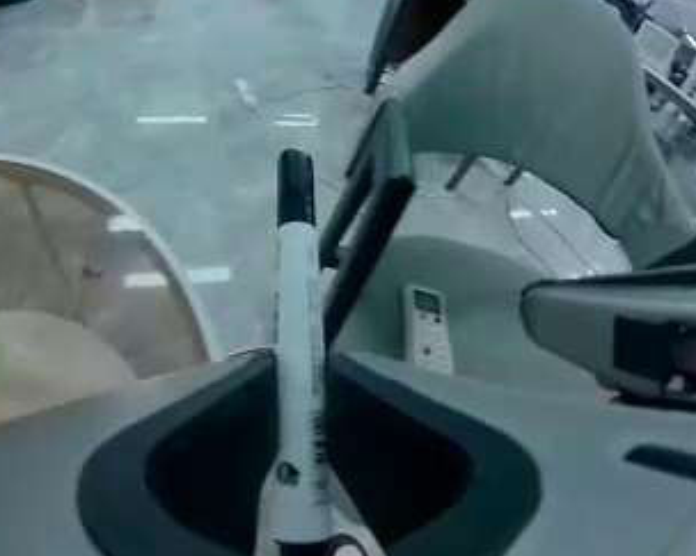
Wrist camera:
> Based on this photo, what's the distance between the spot at <239, 323> and the spot at <381, 213>? Give it in centimeters.
64.0 centimetres.
> How much distance lies between the spot at <491, 310> and the spot at <486, 83>, point to point? Give it in centimeters.
28.3 centimetres.
> Point to the marker, then give the depth in centimeters.
<294, 346>, 11.2 centimetres
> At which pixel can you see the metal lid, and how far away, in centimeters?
This image doesn't seem to have a metal lid in it.
